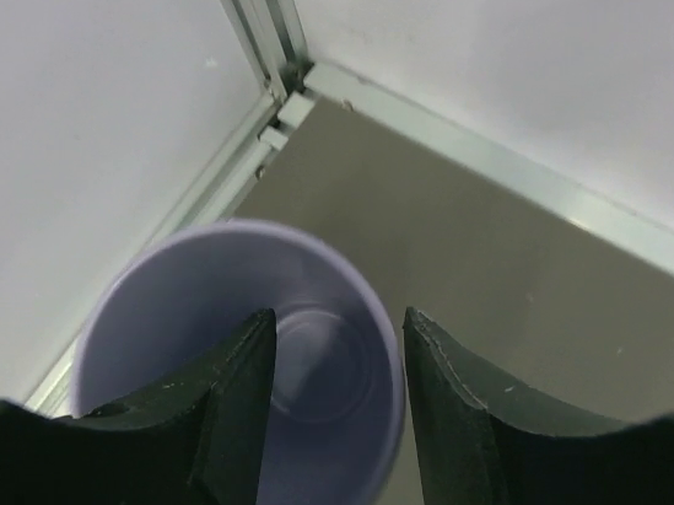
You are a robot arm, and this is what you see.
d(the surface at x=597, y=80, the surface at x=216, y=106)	22.0cm.
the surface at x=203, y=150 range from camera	32.4cm.
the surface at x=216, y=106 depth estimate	31.4cm.
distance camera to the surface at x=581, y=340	23.3cm.
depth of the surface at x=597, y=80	21.0cm.
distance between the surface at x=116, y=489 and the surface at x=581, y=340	23.2cm.
